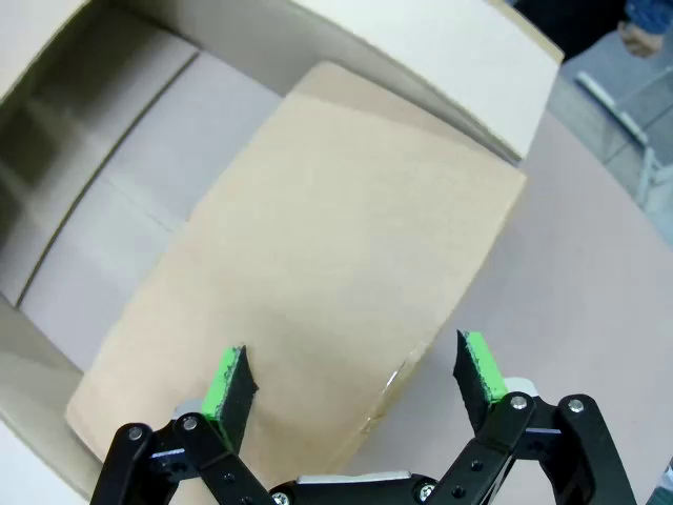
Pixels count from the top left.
Between the spot at pixel <463, 476> and the spot at pixel <436, 31>, what's closest to the camera?

The spot at pixel <463, 476>.

what's the gap in depth from the spot at pixel <474, 398> to the spot at pixel <344, 199>

About 5.1 cm.

Quick one: the spot at pixel <660, 146> nearer the lens than the spot at pixel <9, 345>?

No.

Distance between the spot at pixel <9, 345> and the spot at pixel <463, 476> please

About 26.0 cm.

